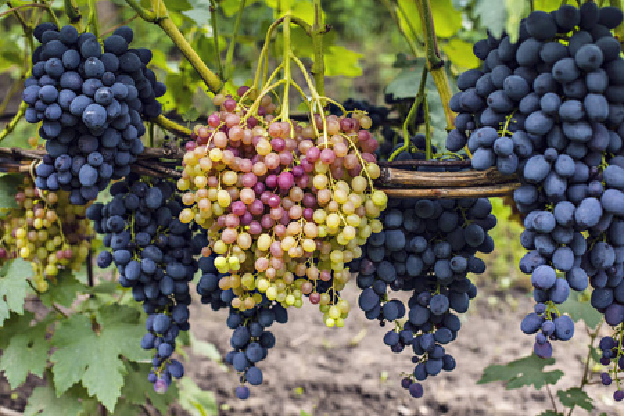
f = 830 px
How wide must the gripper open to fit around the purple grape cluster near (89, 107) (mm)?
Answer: 121 mm
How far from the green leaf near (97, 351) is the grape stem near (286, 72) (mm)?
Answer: 428 mm
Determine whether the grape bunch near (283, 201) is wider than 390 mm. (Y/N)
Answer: N
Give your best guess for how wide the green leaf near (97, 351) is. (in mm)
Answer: 92 mm
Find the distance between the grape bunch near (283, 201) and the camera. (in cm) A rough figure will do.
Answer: 68 cm
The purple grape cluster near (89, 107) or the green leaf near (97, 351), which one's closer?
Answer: the purple grape cluster
